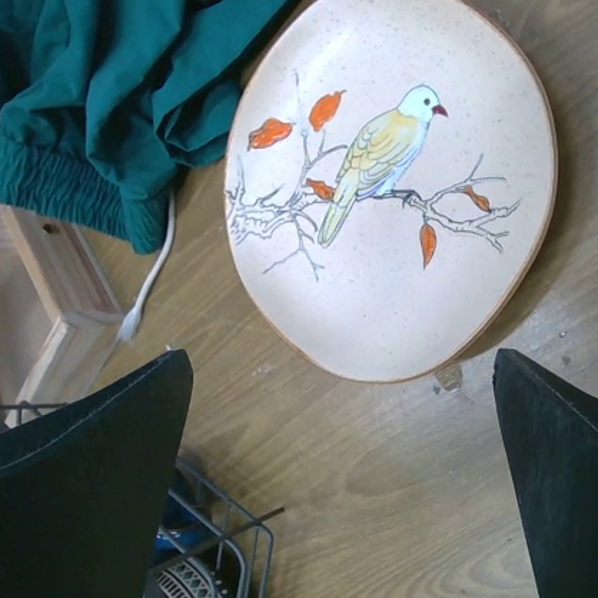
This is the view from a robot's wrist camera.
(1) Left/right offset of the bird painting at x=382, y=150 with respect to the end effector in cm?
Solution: 1.8 centimetres to the right
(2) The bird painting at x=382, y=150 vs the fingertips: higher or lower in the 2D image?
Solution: higher
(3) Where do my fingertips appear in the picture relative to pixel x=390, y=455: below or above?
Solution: above
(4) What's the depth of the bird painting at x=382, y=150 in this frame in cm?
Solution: 29.8 centimetres
